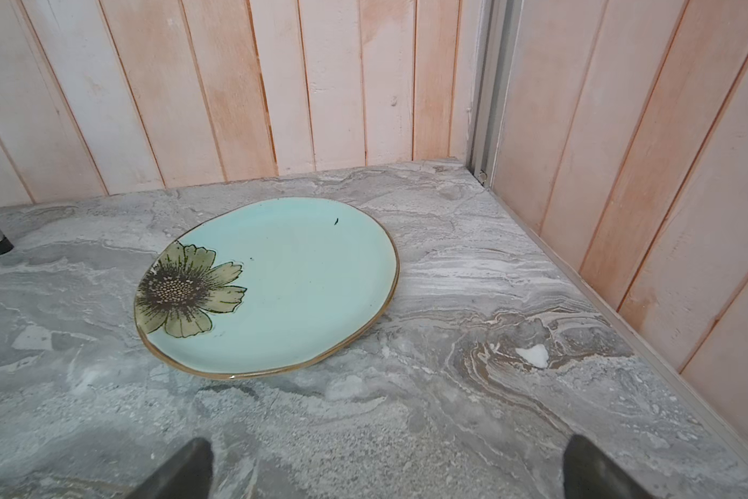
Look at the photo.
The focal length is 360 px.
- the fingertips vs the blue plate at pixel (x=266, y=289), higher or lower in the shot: lower
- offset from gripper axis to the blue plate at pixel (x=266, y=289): 0.106 meters left / 0.073 meters down
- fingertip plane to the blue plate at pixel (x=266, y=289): 0.195 meters
